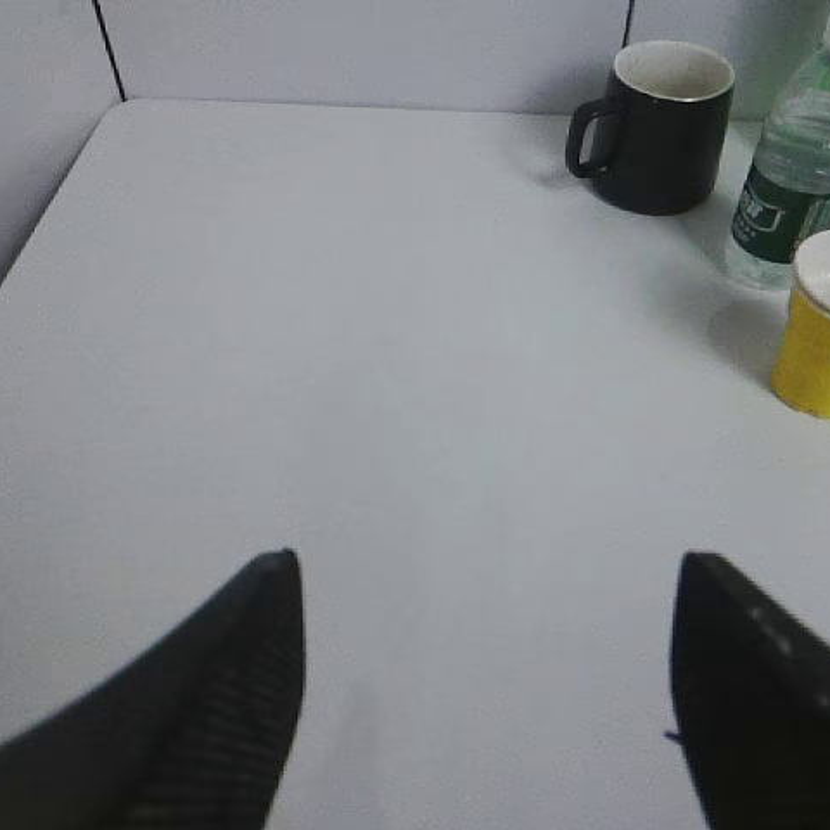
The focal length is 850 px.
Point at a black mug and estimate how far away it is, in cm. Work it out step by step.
Location: (661, 116)
Endpoints: (630, 210), (666, 41)
Apparent size = sqrt((666 - 630)^2 + (210 - 41)^2) = 173 px
True size ≈ 11.6 cm
Depth = focal length * true size / apparent size = 850 * 11.6 / 173 = 57.0 cm
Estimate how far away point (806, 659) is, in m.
0.087
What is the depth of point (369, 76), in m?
0.658
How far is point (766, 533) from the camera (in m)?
0.414
